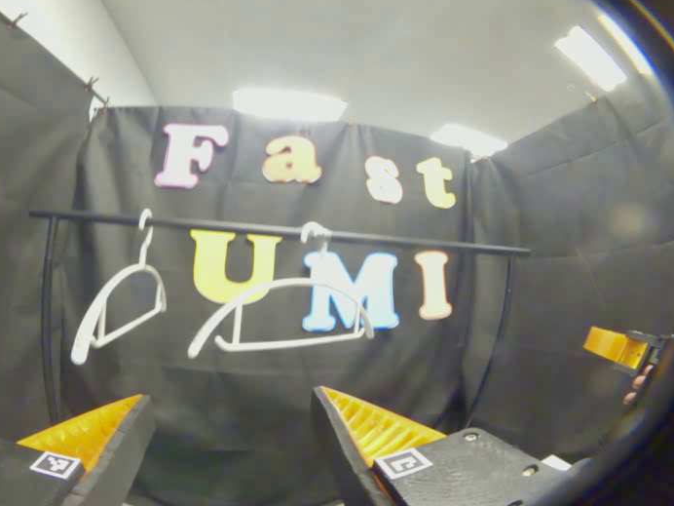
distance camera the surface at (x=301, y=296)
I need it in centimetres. I'd say 108.4 centimetres.
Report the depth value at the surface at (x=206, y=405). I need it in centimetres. Close to 86.1 centimetres.
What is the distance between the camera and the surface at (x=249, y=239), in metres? Approximately 1.107 metres.
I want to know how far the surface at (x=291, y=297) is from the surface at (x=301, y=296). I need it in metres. ~0.035 metres
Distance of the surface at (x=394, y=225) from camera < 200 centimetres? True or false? True
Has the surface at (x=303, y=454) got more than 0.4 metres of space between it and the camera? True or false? True
